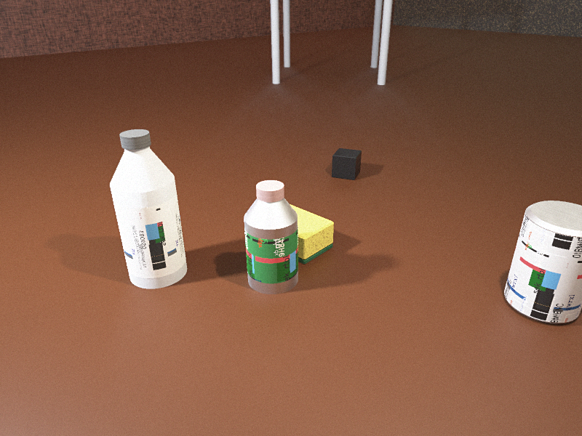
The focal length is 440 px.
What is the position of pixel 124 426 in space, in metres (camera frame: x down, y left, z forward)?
(0.168, 0.133, 0.355)

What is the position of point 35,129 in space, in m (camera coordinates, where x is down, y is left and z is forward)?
(-0.222, 0.641, 1.111)

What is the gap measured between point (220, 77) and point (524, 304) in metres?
1.523

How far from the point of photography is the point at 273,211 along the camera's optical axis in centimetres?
47.0

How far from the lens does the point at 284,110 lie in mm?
1268

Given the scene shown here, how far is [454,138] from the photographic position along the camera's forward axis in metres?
1.019

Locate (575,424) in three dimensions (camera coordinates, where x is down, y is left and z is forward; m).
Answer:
(0.165, -0.227, 0.354)

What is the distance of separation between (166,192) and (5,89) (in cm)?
145.0

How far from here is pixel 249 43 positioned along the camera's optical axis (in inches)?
108.97

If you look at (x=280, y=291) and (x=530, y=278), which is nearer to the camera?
(x=530, y=278)

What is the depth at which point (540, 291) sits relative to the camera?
1.460ft

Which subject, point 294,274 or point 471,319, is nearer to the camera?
point 471,319

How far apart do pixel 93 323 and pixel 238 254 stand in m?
0.193

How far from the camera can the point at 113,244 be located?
1.996 ft

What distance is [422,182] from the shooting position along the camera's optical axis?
794 millimetres

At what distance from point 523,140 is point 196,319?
86.8cm

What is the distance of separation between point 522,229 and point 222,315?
0.325m

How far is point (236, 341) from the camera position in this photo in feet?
1.443

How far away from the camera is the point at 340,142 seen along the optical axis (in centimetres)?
100.2

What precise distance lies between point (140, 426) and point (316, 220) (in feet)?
1.050
